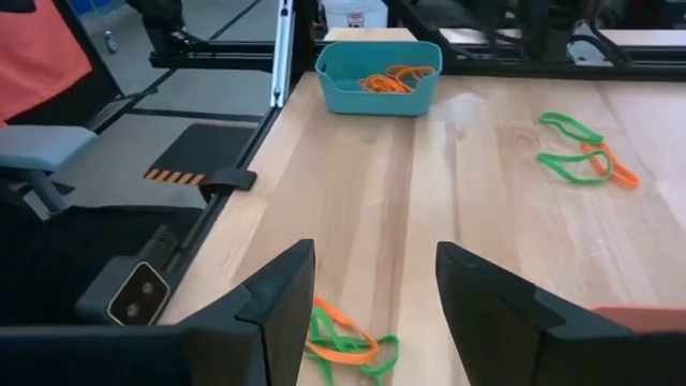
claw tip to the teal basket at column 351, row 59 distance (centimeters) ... 43.7
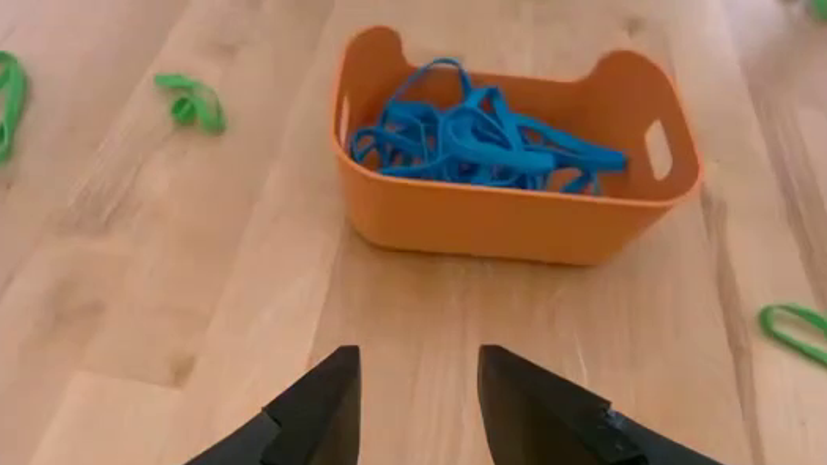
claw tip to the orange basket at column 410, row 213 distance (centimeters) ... 11.7
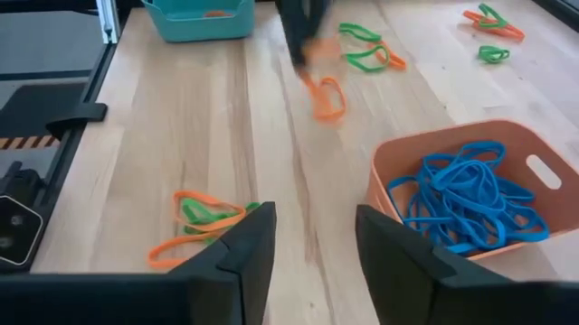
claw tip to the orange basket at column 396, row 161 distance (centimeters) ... 17.5
